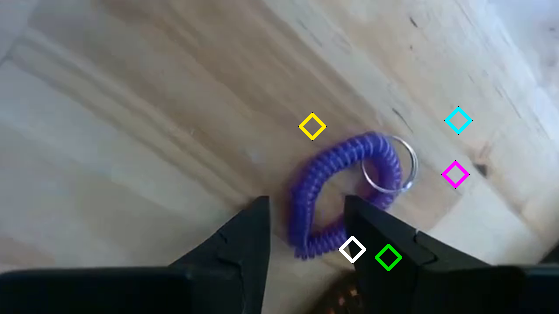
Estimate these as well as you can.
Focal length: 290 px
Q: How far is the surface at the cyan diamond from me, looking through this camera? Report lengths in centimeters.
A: 12.4 cm
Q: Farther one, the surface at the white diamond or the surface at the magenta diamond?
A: the surface at the magenta diamond
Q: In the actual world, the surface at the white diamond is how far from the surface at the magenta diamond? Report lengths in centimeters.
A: 7.5 cm
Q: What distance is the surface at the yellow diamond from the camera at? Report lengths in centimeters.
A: 10.9 cm
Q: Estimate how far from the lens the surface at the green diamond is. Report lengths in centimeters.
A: 7.1 cm
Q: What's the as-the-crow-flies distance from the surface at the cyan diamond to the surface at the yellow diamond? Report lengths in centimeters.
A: 6.9 cm
